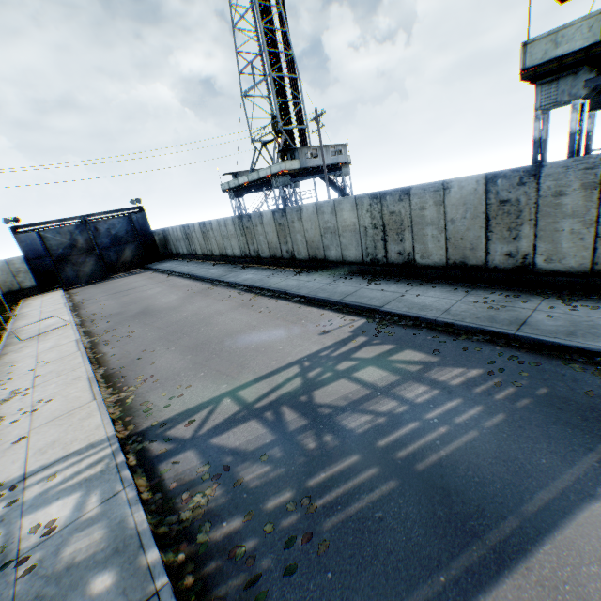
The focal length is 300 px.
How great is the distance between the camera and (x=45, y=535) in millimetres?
4254

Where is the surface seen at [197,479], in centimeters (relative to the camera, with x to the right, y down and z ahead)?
(-171, 297, 500)

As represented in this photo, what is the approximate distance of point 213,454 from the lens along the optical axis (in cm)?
546

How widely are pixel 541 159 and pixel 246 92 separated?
103 ft

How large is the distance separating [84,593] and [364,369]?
5.64m

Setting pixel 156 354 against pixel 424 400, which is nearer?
pixel 424 400

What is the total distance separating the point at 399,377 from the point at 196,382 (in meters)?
5.11

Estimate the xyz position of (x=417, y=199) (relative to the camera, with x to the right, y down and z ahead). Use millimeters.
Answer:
(4094, -3535, 10523)

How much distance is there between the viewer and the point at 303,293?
1268 centimetres

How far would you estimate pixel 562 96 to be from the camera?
10.5 metres

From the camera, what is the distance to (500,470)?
416 cm

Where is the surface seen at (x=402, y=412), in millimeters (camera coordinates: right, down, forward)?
(1870, 2060, 5516)

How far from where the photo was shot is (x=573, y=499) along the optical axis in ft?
12.0

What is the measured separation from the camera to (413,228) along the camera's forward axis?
1102cm

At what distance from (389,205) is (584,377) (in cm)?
801

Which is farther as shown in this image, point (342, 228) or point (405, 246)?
point (342, 228)

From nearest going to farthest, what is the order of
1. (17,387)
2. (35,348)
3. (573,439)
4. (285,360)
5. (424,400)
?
(573,439), (424,400), (285,360), (17,387), (35,348)

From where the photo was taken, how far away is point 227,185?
119 feet

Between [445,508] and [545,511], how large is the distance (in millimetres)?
1107

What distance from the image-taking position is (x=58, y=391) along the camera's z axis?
28.1 ft

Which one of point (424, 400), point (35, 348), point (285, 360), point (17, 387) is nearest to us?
point (424, 400)

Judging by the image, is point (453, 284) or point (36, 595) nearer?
point (36, 595)

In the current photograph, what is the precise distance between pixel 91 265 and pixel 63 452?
2989 centimetres
